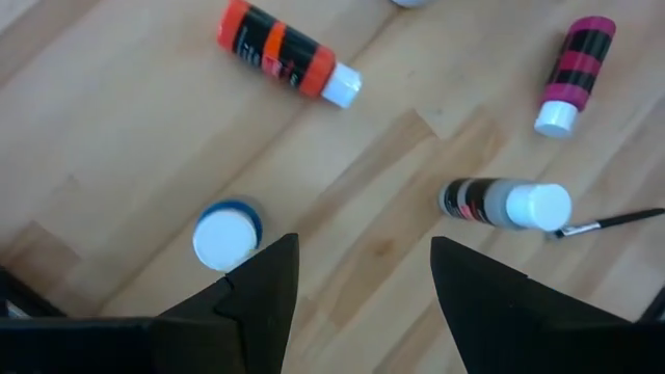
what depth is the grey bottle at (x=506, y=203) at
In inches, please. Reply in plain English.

The grey bottle at (x=506, y=203) is at a depth of 7.8in.

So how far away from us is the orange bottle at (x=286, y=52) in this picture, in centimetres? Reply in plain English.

The orange bottle at (x=286, y=52) appears at a camera distance of 21.7cm.

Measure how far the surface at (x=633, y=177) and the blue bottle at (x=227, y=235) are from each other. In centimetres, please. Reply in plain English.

The vector from the surface at (x=633, y=177) to the blue bottle at (x=227, y=235) has a length of 38.3cm.

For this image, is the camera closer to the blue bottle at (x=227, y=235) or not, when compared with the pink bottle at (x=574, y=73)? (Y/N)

Y.

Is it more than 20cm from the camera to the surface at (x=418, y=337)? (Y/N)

Y.

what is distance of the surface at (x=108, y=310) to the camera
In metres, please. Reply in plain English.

Along the camera's viewing axis, the surface at (x=108, y=310) is 0.229m out.

